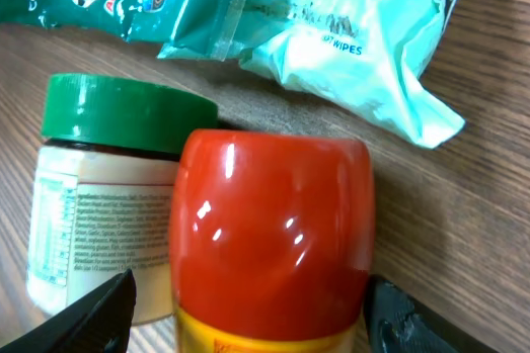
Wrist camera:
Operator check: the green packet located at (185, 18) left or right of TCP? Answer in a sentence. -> To grasp the green packet located at (185, 18), the jaws have to slide left.
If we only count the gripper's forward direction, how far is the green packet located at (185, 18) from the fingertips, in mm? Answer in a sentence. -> Along where the gripper points, the separation between its tips and the green packet located at (185, 18) is 50 millimeters.
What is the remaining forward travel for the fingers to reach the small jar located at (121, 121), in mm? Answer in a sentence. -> The small jar located at (121, 121) lies ahead of the gripper tips, along the gripper axis, by 26 millimeters.
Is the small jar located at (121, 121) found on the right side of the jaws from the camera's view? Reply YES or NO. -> NO
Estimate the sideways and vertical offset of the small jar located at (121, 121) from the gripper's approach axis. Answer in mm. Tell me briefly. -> You'd move 40 millimeters to the left and 43 millimeters up.
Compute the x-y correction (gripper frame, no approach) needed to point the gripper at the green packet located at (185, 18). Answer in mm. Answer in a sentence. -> It's 21 millimeters to the left and 72 millimeters up in the gripper's frame.
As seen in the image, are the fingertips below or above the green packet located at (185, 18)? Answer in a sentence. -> In the image, the fingertips are below the green packet located at (185, 18).
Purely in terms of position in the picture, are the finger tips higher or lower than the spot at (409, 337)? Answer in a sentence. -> The finger tips are higher in the picture.
